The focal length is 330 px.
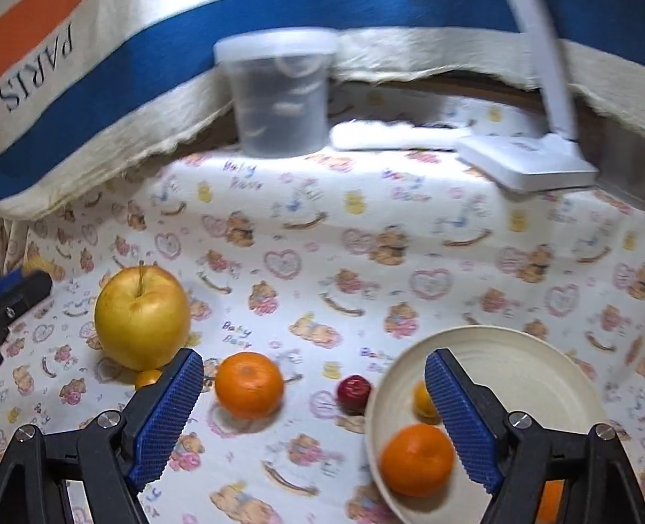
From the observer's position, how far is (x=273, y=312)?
0.31m

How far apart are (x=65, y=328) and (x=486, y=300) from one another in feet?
1.44

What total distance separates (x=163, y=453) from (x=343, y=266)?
8.88 inches

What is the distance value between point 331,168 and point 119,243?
0.873 ft

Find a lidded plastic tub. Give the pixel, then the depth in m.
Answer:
(280, 90), 0.229 m

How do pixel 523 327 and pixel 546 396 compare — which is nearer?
pixel 546 396

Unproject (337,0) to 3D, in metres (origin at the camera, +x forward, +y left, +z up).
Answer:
(0.213, -0.015, 0.221)

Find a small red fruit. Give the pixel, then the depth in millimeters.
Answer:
(353, 393), 220 millimeters

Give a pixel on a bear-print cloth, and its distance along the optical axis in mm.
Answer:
[368,250], 269 mm

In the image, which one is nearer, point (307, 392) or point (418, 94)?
point (307, 392)

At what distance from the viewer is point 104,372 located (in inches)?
9.55

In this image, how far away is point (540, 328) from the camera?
254 mm

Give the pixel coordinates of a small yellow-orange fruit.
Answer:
(424,400)

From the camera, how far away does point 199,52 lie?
0.23 metres

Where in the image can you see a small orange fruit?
(149, 377)

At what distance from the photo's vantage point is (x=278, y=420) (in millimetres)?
218

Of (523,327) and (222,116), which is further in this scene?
(222,116)

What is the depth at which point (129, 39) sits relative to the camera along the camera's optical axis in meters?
0.19

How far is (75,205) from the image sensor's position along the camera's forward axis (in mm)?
324

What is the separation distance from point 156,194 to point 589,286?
1.380 ft

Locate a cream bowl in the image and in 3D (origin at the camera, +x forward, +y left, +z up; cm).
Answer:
[528,362], at (23.2, -17.8, -8.6)

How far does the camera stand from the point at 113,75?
8.08 inches

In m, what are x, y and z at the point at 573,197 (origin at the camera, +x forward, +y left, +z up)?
(0.209, -0.207, 0.053)
